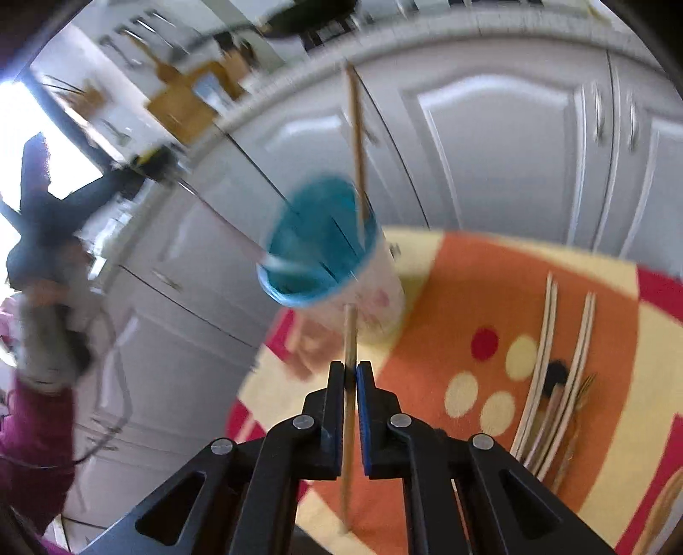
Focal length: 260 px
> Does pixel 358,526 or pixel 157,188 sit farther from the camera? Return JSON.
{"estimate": "pixel 157,188"}
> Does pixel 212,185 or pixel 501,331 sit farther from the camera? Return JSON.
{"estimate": "pixel 212,185"}
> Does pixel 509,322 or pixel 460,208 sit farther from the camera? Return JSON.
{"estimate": "pixel 460,208"}
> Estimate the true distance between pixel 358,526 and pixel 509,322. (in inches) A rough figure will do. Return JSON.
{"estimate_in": 10}
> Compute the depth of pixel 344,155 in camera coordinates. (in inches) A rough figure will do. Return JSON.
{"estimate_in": 22}
